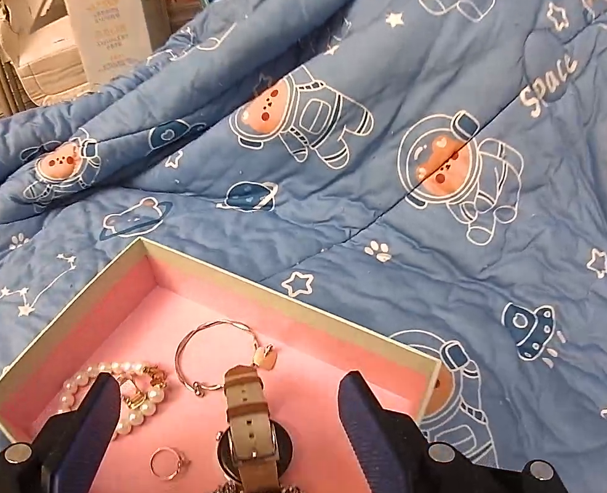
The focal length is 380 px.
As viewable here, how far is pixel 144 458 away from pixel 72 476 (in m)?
0.135

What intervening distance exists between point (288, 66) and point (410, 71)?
13.6 cm

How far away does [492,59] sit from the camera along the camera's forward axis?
232 mm

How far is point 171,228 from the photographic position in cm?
30.4

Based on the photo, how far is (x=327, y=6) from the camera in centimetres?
30.2

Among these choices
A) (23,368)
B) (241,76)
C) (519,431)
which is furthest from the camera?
(241,76)

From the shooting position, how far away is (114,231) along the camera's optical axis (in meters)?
0.295

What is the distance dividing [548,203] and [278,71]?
0.879 feet

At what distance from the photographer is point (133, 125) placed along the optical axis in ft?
0.984

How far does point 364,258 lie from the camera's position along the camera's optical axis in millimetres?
287

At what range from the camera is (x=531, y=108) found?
0.240 metres

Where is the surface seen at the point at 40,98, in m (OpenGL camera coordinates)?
(-0.795, 0.498, -0.920)

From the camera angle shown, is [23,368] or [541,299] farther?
[541,299]

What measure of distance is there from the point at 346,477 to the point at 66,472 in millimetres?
156

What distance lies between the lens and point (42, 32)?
35.59 inches

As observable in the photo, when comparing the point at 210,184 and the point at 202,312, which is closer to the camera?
the point at 202,312

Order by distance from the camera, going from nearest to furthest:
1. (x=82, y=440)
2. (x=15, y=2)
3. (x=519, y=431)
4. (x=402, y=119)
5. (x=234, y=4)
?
(x=82, y=440) < (x=519, y=431) < (x=402, y=119) < (x=234, y=4) < (x=15, y=2)

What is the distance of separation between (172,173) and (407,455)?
0.315 meters

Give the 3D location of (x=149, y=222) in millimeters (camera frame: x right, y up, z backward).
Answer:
(-131, 22, -307)

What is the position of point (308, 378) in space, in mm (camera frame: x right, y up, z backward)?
(5, -78, -217)

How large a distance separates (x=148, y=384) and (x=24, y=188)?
0.229 metres

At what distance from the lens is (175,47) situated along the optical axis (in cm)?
37.9

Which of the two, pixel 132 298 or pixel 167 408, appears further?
pixel 132 298
